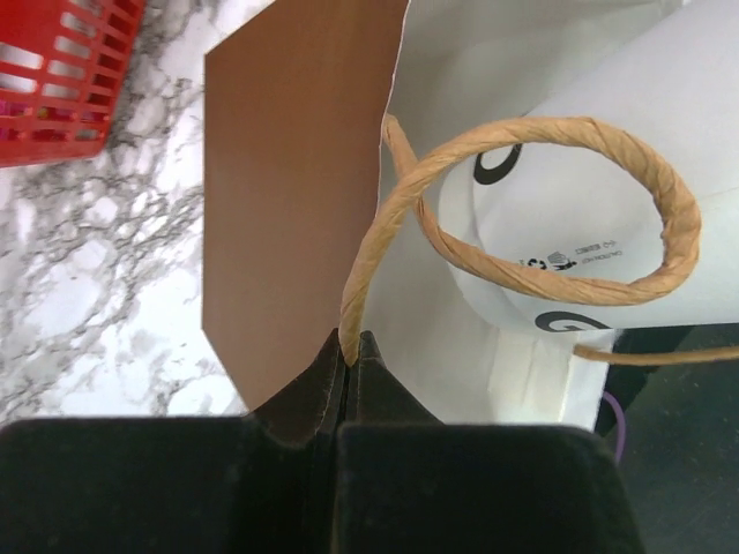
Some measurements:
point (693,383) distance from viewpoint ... 18 inches
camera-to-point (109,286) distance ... 16 inches
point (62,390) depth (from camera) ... 17 inches
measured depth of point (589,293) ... 3 inches
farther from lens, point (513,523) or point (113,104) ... point (113,104)
